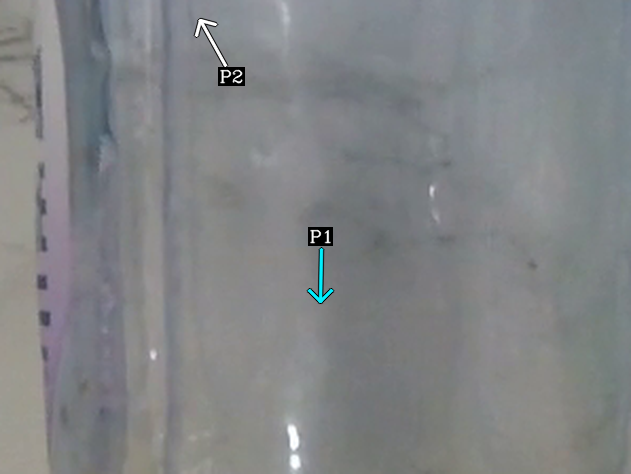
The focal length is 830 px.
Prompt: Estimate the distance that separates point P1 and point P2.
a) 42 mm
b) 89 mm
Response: a

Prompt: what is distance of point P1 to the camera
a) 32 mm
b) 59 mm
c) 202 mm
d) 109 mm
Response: d

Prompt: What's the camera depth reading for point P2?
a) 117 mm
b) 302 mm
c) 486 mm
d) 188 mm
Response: a

